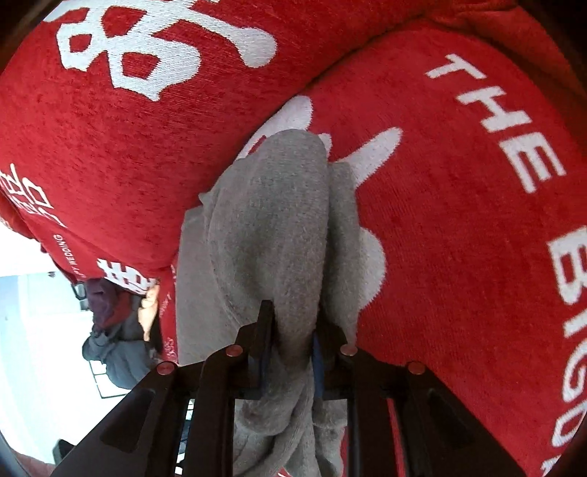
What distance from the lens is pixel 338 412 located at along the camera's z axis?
0.093 metres

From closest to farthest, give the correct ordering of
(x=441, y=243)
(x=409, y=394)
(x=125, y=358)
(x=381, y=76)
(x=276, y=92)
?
1. (x=409, y=394)
2. (x=441, y=243)
3. (x=381, y=76)
4. (x=276, y=92)
5. (x=125, y=358)

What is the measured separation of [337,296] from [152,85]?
0.591ft

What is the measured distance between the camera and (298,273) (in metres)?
0.101

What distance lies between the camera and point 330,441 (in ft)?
0.313

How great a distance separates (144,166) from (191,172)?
52 millimetres

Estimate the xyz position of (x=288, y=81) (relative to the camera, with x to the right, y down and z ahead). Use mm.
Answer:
(-3, -118, 140)

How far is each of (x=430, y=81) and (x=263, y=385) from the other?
0.572 feet

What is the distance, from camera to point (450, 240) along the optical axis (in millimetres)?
84

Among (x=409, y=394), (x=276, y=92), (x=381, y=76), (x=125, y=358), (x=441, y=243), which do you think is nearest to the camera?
(x=409, y=394)

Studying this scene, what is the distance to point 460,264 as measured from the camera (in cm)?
8.0

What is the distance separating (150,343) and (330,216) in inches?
40.29

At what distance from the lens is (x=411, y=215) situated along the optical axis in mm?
99

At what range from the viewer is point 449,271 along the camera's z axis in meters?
0.083

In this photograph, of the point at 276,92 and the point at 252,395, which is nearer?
the point at 252,395

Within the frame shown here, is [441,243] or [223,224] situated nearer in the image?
[441,243]

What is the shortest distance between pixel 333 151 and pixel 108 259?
0.709 metres

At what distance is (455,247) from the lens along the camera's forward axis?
0.082 metres

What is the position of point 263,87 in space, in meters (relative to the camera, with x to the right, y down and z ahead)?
(-0.021, -0.112, 0.140)

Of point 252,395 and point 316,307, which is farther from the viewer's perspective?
point 316,307

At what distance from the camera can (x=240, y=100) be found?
14.6 cm

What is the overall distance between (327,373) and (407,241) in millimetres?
70

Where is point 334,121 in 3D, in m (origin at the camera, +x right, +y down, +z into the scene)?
(0.028, -0.080, 0.140)
